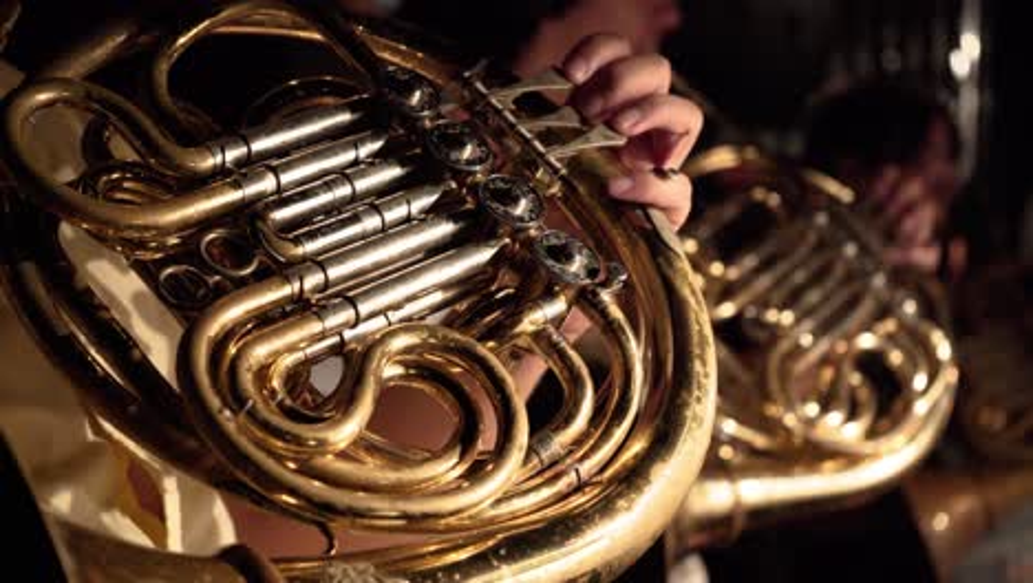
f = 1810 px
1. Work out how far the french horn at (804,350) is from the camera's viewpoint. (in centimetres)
160 centimetres from the camera.
